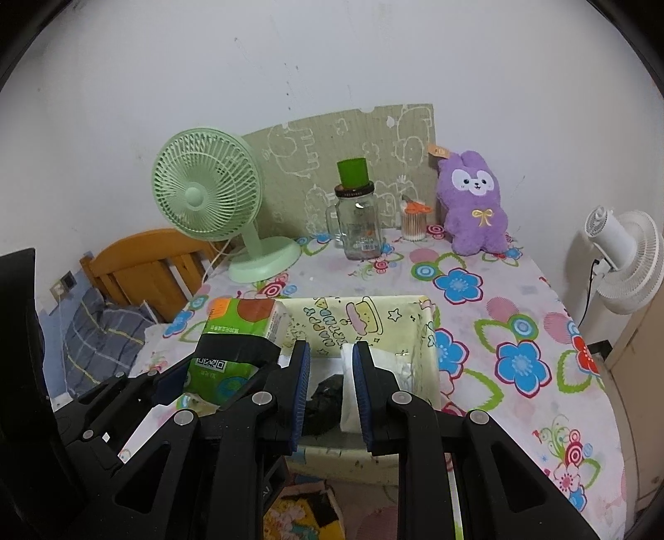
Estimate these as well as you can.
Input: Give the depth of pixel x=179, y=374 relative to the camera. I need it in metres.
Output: 0.131 m.
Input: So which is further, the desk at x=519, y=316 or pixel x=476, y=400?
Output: The desk at x=519, y=316.
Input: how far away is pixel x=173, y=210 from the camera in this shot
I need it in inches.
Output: 15.5 in.
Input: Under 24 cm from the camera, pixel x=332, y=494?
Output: Yes.
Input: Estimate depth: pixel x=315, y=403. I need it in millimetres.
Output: 216 mm.
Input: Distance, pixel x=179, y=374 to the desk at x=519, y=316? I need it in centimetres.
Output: 39.5 cm.
